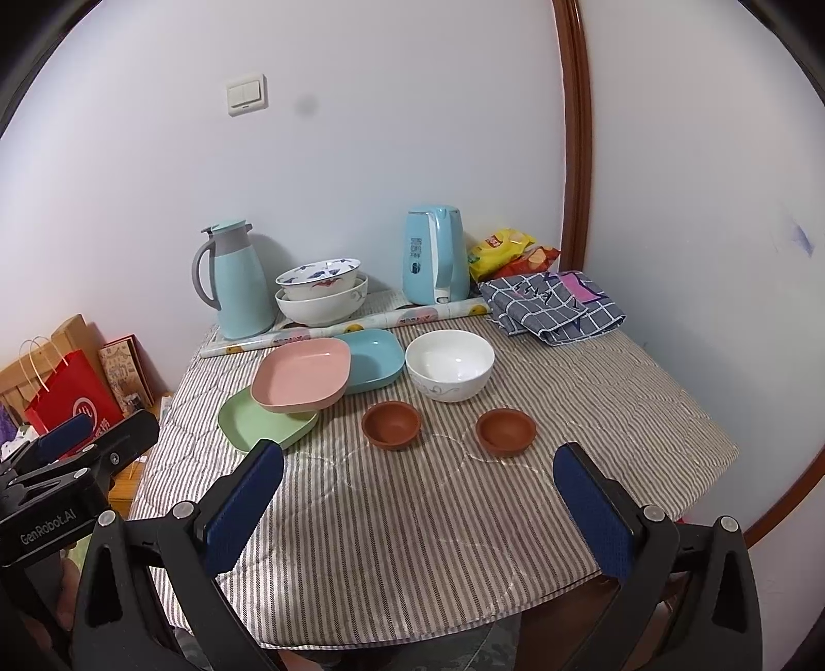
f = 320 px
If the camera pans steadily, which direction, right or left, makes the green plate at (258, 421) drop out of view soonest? right
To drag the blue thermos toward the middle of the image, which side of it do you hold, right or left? right
